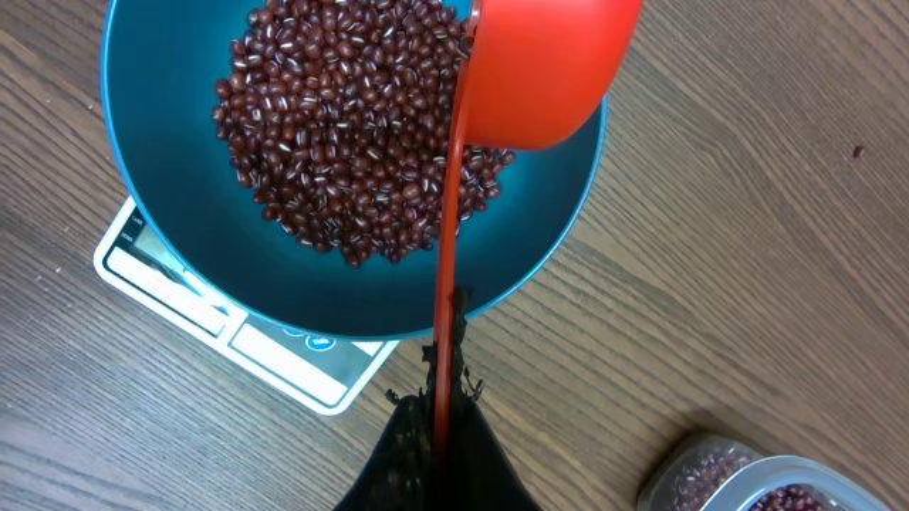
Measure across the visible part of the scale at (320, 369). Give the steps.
Actual span ≈ 15.2 cm
Edges: (103, 240), (367, 381)
Apparent span = √((367 − 103)² + (381 − 240)²) = 299 px
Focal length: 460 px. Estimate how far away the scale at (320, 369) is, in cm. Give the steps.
Depth = focal length × actual span / apparent span = 460 × 15.2 / 299 = 23.4 cm
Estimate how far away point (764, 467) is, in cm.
23.5
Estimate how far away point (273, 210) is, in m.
0.202
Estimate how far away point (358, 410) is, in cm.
27.4
